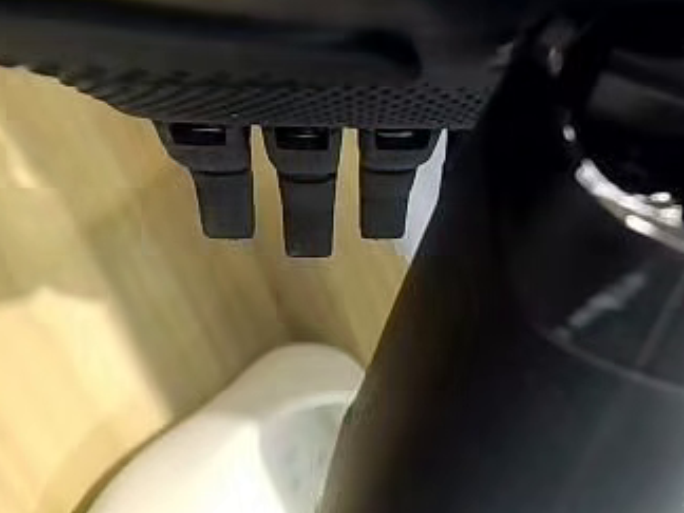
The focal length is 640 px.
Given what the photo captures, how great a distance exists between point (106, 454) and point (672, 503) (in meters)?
0.19

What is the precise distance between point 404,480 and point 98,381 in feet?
0.57

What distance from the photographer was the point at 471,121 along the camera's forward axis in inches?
3.32

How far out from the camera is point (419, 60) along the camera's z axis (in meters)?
0.06

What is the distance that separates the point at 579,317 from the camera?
5.0 cm

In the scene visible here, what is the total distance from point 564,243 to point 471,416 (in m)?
0.02

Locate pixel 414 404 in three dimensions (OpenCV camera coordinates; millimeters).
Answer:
(7, 15, 64)

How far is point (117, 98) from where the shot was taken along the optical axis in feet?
0.26

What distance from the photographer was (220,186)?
0.15m

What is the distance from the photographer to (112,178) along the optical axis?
9.64 inches

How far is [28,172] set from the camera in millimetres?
208

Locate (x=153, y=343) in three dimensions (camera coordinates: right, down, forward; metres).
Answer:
(-0.071, 0.033, 0.248)

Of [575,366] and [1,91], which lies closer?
[575,366]

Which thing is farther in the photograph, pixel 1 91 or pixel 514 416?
pixel 1 91

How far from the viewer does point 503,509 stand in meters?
0.06

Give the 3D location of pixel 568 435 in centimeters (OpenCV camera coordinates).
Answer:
(2.0, 1.5, 5.4)

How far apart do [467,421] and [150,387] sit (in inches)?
7.93

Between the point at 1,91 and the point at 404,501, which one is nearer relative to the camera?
the point at 404,501

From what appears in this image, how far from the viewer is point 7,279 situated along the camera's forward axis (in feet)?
0.63

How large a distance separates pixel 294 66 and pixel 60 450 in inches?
6.63

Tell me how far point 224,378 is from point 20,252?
114 millimetres
